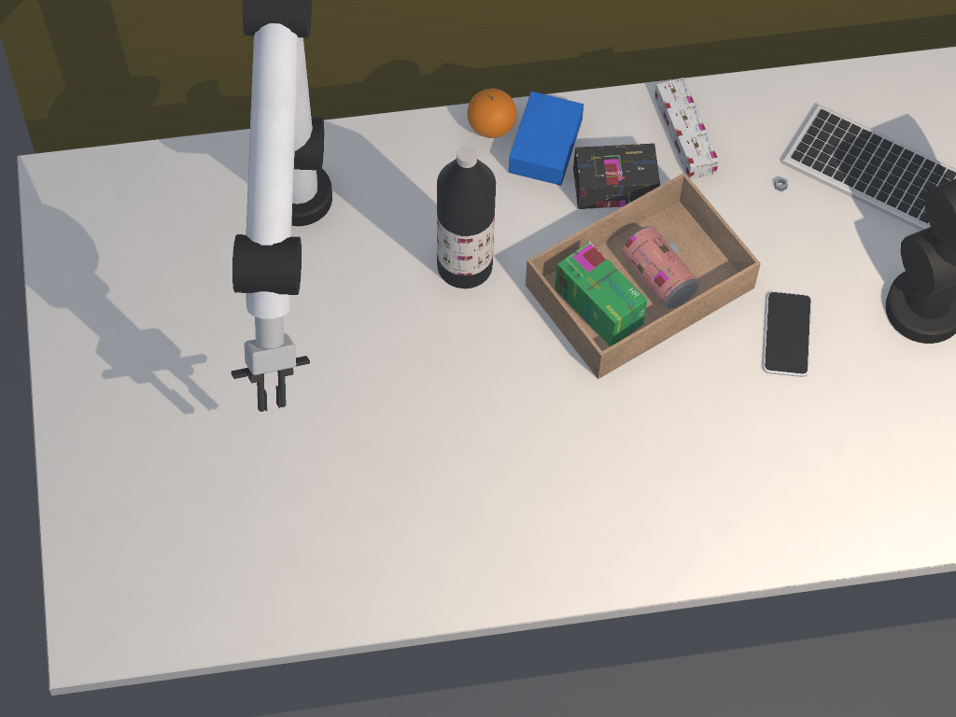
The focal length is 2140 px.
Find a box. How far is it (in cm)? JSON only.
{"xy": [600, 294], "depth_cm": 326.8}
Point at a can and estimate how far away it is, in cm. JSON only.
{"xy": [659, 267], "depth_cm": 331.0}
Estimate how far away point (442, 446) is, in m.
3.23
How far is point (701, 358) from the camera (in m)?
3.31
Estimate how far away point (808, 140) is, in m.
3.49
